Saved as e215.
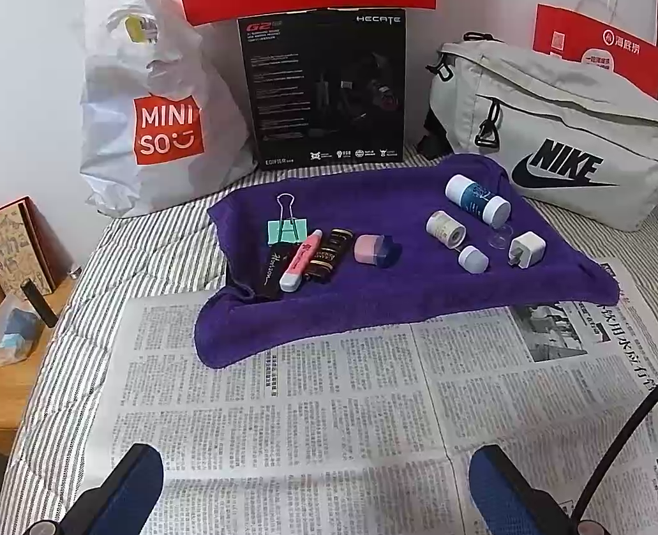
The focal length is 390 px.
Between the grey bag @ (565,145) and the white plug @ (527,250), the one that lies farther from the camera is the grey bag.
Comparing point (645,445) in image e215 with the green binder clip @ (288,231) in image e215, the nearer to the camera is point (645,445) in image e215.
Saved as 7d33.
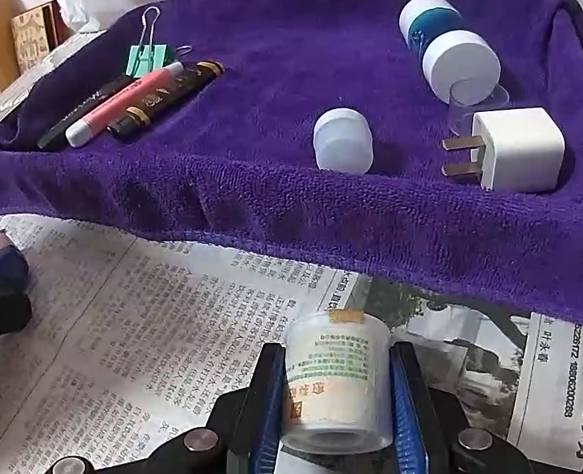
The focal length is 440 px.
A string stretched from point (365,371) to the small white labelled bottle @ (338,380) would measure 7 mm.
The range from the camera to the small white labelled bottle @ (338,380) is 94 mm.
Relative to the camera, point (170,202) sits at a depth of 159 mm.
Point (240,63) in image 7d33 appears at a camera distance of 271 mm.
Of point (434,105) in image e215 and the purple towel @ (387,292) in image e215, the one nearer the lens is the purple towel @ (387,292) in image e215.
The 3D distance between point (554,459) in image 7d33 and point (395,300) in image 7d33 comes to 72 mm.
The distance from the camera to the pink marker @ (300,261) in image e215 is 373 mm.
